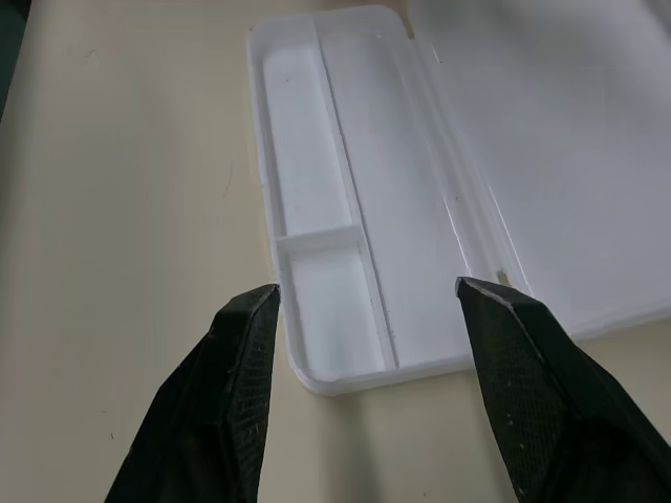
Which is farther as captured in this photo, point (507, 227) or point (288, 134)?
point (288, 134)

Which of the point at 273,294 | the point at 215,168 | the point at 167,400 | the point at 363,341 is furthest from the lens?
the point at 215,168

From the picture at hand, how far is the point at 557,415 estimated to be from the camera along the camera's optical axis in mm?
62

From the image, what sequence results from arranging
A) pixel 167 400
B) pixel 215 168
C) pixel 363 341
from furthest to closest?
1. pixel 215 168
2. pixel 363 341
3. pixel 167 400

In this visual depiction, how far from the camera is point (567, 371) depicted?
0.210 ft

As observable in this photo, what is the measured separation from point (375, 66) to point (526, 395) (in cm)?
19.2

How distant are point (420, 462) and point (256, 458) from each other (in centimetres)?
9.2

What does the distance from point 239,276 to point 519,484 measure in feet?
0.433

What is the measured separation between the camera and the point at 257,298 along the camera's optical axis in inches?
3.59

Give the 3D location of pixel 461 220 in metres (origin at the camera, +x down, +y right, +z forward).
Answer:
(-0.013, 0.057, 0.179)

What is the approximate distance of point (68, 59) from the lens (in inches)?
9.36

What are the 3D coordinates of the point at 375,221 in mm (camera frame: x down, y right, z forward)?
(-13, 20, 185)

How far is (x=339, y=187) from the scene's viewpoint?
19.2cm

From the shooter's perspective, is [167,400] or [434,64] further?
[434,64]

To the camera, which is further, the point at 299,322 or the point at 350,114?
the point at 350,114

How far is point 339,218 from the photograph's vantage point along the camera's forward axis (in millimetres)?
186

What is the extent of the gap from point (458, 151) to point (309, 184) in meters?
0.069

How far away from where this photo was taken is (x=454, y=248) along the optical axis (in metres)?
0.177

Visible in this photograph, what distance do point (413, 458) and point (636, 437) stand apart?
104 millimetres

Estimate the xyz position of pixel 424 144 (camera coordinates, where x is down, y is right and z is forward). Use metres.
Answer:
(-0.050, 0.044, 0.194)

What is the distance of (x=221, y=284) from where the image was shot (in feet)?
0.582

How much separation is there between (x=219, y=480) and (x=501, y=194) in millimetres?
153

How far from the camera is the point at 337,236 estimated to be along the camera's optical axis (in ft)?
0.589
